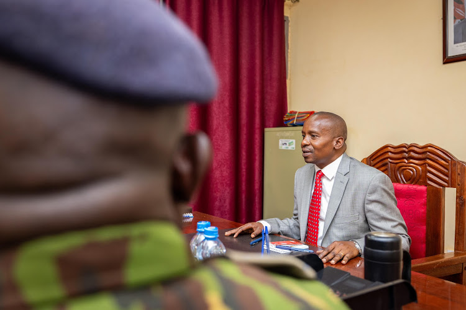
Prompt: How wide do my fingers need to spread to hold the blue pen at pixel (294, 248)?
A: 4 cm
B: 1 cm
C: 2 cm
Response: B

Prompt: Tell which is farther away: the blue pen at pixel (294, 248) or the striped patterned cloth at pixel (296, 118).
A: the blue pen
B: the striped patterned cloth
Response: B

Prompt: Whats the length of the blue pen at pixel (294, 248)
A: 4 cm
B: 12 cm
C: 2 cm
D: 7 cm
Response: B

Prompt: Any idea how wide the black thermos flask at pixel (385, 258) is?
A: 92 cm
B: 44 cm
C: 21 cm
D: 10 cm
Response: D

